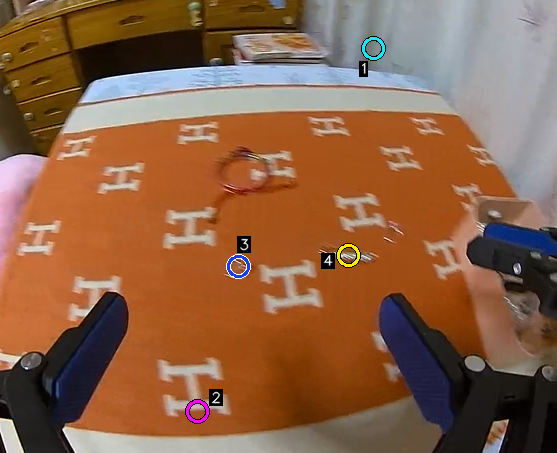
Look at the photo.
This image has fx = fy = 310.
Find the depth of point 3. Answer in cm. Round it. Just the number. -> 27
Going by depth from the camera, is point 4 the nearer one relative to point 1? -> yes
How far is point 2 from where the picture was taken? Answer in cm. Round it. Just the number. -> 20
